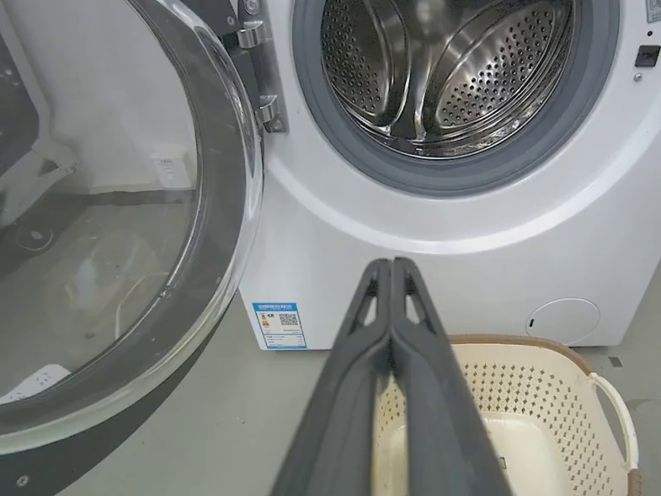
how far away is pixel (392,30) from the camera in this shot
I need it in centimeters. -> 74.2 centimeters
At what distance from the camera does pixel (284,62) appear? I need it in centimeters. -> 45.2 centimeters
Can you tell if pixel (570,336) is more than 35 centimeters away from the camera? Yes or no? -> yes
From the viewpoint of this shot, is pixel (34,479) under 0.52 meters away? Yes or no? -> yes
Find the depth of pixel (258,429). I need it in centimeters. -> 64.6 centimeters
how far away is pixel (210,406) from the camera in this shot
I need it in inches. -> 27.4 inches
